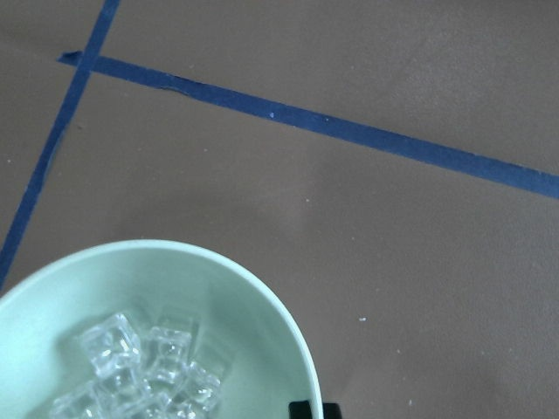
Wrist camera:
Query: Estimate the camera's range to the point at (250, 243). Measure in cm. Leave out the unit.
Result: 19.7
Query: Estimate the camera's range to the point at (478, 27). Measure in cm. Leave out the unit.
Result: 19.5
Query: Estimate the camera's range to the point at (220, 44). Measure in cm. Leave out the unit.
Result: 21.6
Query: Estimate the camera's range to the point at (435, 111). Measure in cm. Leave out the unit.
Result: 19.2
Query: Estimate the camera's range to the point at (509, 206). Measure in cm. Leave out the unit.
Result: 18.1
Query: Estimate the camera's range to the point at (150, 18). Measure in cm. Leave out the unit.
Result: 22.6
